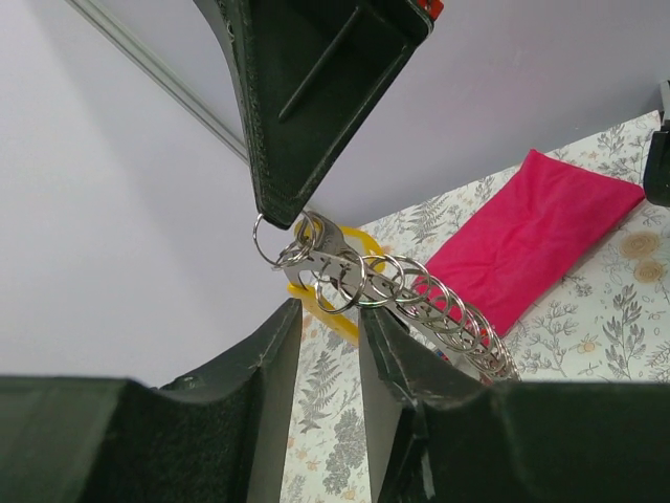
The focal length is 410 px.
Prompt: Which has the larger distance to the camera, the point at (565, 335) or the magenta cloth at pixel (534, 236)?
Response: magenta cloth at pixel (534, 236)

Prompt: Estimate how far from the lens the point at (356, 30) is. (in cm) Digits only.
Response: 14.3

Prompt: Estimate depth: the point at (325, 78). (in cm) Digits only.
Response: 14.4

Prompt: what is distance of the point at (267, 188) to the camera
(in cm) Digits only.
Response: 13.5

Prompt: Pick the nearer of the point at (126, 155) and the point at (572, 22).
Response: point at (572, 22)

